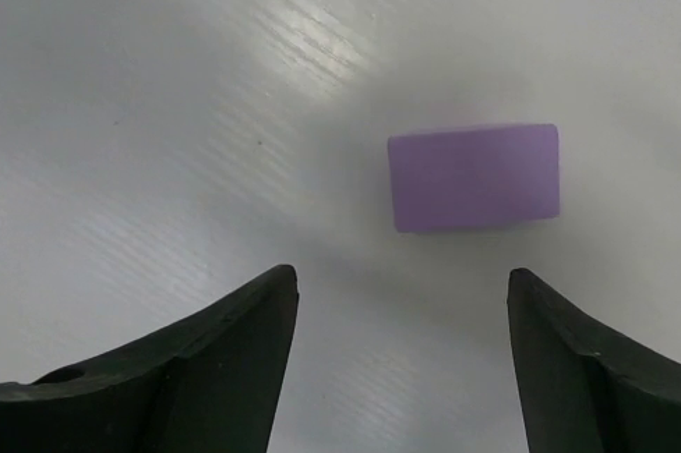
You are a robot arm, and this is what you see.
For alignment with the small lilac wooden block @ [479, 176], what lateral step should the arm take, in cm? right by 2.4
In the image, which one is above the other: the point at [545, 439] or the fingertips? the fingertips
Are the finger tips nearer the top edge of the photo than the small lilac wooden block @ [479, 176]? no
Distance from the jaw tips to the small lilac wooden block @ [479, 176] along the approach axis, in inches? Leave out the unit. 1.4
